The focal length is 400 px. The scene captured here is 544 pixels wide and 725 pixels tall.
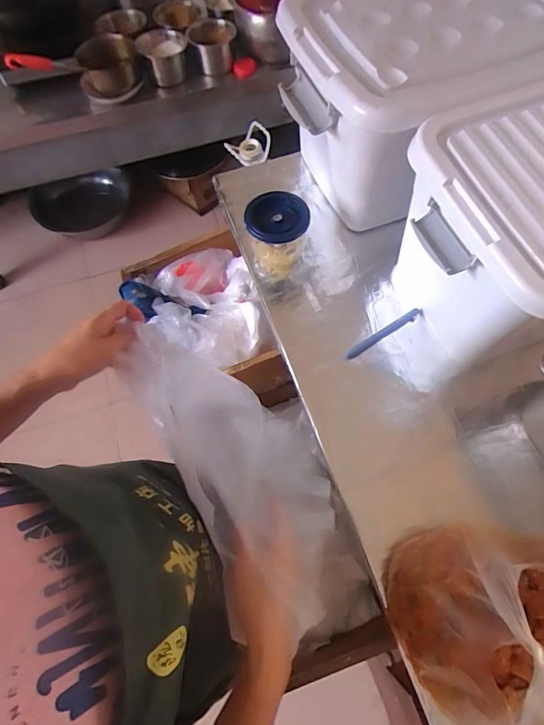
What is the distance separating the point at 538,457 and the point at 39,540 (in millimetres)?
584

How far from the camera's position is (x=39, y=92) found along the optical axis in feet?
4.452

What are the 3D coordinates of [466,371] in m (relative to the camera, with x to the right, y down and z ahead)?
(0.288, 0.014, 0.594)

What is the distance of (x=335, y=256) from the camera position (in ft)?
2.240

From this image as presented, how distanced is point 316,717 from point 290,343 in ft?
3.608

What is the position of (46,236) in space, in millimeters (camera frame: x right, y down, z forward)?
(-1057, -594, 1884)

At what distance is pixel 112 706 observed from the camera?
0.236 m

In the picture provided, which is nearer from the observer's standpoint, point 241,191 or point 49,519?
point 49,519

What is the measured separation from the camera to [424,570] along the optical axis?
42.9cm

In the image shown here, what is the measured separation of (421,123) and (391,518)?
483 millimetres

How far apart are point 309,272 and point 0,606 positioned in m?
0.579

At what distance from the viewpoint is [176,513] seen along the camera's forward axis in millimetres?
470

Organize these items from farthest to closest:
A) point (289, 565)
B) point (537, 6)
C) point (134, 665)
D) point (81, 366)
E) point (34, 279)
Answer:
point (34, 279), point (537, 6), point (81, 366), point (289, 565), point (134, 665)

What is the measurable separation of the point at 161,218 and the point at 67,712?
184.2 centimetres

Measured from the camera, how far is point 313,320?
2.089 feet

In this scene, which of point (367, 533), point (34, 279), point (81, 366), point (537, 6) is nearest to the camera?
point (81, 366)

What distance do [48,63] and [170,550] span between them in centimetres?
144.1

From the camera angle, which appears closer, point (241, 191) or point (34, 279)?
point (241, 191)

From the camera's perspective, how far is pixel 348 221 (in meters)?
0.697

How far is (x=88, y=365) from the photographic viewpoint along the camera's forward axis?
41.9 centimetres

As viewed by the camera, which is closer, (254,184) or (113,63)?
(254,184)

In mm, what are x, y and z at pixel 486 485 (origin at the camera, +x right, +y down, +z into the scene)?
(288, 166, 538)

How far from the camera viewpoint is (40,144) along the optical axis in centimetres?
131.8
